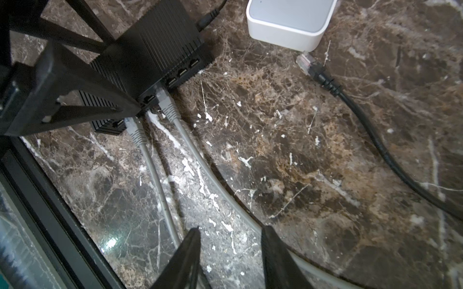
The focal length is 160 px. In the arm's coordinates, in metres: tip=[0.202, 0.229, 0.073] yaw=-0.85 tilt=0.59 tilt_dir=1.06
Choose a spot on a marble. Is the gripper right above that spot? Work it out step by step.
Marble: at (275, 150)
Spot straight below the gripper: (244, 205)
Error right in the image: about 0.030 m
Error up in the image: about 0.049 m
Image right, in the arm's axes = (cos(yaw), sin(yaw)) = (cos(-0.85), sin(-0.85)) = (0.660, -0.751)
Image up, in the arm's axes = (-sin(yaw), cos(yaw)) = (0.751, 0.660)
Move = error right * image right + error up * image up = 0.030 * (0.660, -0.751) + 0.049 * (0.751, 0.660) = (0.057, 0.010) m
Goal = tip + move = (0.202, 0.229) + (0.057, 0.010) = (0.259, 0.239) m
Length of the move = sqrt(0.057^2 + 0.010^2) = 0.058 m
Lined up (within 0.02 m)? 0.058 >= 0.02, so no
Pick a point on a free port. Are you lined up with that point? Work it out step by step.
Free port: at (182, 72)
Spot straight below the gripper: (244, 205)
Error right in the image: about -0.058 m
Error up in the image: about 0.122 m
Image right, in the arm's axes = (cos(yaw), sin(yaw)) = (cos(-0.85), sin(-0.85)) = (0.660, -0.751)
Image up, in the arm's axes = (-sin(yaw), cos(yaw)) = (0.751, 0.660)
Move = error right * image right + error up * image up = -0.058 * (0.660, -0.751) + 0.122 * (0.751, 0.660) = (0.053, 0.124) m
Goal = tip + move = (0.202, 0.229) + (0.053, 0.124) = (0.255, 0.353) m
Length of the move = sqrt(0.053^2 + 0.124^2) = 0.135 m
Lined up (within 0.02 m)? 0.135 >= 0.02, so no
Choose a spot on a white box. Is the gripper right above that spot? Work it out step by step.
White box: at (288, 24)
Spot straight below the gripper: (244, 205)
Error right in the image: about 0.041 m
Error up in the image: about 0.147 m
Image right, in the arm's axes = (cos(yaw), sin(yaw)) = (cos(-0.85), sin(-0.85)) = (0.660, -0.751)
Image up, in the arm's axes = (-sin(yaw), cos(yaw)) = (0.751, 0.660)
Move = error right * image right + error up * image up = 0.041 * (0.660, -0.751) + 0.147 * (0.751, 0.660) = (0.137, 0.066) m
Goal = tip + move = (0.202, 0.229) + (0.137, 0.066) = (0.339, 0.295) m
Length of the move = sqrt(0.137^2 + 0.066^2) = 0.152 m
Lined up (within 0.02 m)? 0.152 >= 0.02, so no
